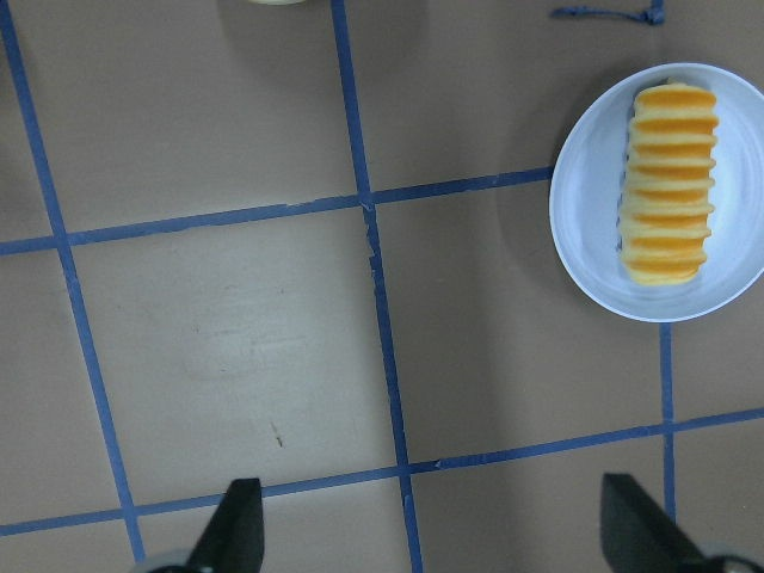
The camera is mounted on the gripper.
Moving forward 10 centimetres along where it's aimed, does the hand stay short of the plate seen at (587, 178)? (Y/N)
Y
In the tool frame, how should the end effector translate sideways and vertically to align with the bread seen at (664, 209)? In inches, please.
7.6 inches right, 3.4 inches up
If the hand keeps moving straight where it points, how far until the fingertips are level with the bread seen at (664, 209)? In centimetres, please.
roughly 26.5 centimetres
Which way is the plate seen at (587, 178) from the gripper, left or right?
right
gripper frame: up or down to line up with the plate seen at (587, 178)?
up
